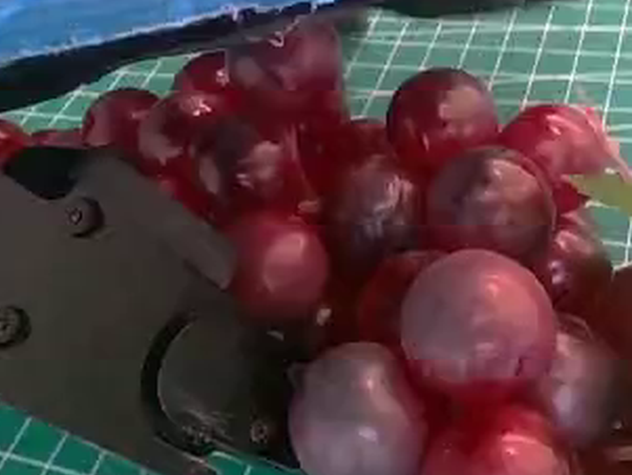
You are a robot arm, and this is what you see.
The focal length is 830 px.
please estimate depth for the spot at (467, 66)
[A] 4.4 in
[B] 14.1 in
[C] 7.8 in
C
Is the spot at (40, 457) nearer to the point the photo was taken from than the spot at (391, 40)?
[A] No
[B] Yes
B
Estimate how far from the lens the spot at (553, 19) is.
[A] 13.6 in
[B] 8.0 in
B
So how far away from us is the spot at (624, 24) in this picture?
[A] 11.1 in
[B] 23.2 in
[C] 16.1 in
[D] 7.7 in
D
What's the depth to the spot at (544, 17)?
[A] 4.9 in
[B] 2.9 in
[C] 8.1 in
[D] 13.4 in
C
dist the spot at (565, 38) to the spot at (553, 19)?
0.4 in
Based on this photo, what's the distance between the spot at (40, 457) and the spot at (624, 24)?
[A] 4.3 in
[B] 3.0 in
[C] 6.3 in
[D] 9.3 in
C
